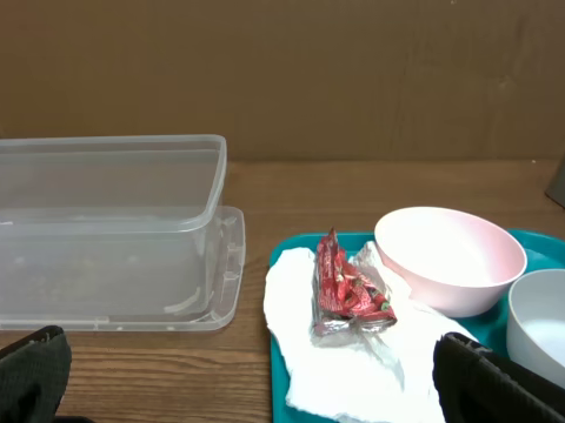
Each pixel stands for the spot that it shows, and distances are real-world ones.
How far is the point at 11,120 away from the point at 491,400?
28.71 inches

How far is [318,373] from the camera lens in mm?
261

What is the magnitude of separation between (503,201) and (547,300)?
0.763ft

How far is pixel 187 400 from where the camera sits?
0.851 feet

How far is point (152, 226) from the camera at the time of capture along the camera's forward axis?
25.8cm

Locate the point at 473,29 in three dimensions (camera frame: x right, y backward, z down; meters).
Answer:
(0.255, -0.528, -0.243)

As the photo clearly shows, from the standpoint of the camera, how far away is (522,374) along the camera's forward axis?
7.3cm

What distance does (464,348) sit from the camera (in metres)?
0.087

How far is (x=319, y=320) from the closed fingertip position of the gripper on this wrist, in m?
0.205

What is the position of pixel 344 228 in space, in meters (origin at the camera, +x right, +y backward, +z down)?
(0.070, -0.450, 0.020)

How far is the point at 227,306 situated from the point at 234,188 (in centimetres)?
23.3

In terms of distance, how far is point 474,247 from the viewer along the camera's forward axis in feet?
1.202

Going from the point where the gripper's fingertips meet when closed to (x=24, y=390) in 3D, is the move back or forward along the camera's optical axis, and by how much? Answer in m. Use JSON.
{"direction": "back", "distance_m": 0.021}

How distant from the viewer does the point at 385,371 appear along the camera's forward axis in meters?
0.266

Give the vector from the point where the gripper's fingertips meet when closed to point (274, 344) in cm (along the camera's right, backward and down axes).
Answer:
(0.2, -18.7, 6.5)

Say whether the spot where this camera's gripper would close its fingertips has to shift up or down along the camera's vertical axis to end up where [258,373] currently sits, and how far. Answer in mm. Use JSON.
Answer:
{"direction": "down", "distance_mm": 85}

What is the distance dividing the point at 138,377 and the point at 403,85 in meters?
0.506

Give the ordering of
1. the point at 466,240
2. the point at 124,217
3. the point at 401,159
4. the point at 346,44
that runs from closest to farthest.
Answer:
the point at 466,240, the point at 124,217, the point at 346,44, the point at 401,159

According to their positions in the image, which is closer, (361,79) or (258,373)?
(258,373)

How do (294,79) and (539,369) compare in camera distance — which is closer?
(539,369)

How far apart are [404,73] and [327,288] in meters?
0.374

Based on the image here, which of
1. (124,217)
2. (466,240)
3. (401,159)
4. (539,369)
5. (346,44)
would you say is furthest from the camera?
(401,159)

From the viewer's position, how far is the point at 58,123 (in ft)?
1.944

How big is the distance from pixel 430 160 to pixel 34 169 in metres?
0.559

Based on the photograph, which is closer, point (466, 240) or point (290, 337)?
point (290, 337)

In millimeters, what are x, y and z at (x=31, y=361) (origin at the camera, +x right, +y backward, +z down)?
(-53, -75, 31)

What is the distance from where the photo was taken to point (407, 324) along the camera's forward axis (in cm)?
28.9
